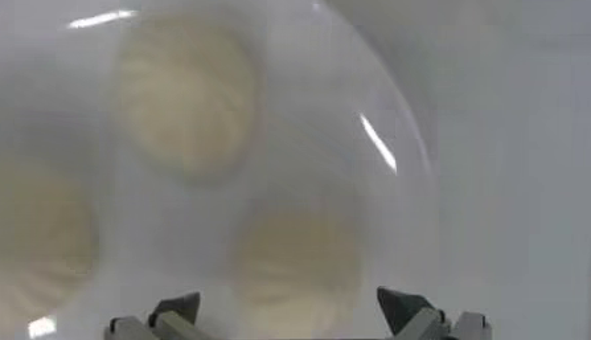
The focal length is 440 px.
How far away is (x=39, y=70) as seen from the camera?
215 millimetres

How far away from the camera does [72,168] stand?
0.724 feet

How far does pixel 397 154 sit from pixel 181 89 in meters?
0.14

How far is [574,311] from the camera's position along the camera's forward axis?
0.35 meters

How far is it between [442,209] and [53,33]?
261 mm

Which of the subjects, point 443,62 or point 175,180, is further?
point 443,62

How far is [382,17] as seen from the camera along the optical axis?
0.982 feet

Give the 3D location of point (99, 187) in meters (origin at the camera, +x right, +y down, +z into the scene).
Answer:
(-0.104, 0.009, 0.226)

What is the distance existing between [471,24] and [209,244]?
241 millimetres

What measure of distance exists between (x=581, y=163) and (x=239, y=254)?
0.29 metres

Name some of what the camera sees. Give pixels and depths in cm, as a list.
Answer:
- plate (401, 147): 28.1 cm

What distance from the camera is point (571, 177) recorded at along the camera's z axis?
0.35 metres

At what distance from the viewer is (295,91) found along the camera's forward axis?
0.27m

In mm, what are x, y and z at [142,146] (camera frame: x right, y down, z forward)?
(-84, -13, 235)

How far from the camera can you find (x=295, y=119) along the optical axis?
0.27 m

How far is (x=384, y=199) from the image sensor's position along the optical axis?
28.0 cm

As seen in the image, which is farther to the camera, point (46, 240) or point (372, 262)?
point (372, 262)

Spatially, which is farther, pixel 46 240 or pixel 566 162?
pixel 566 162
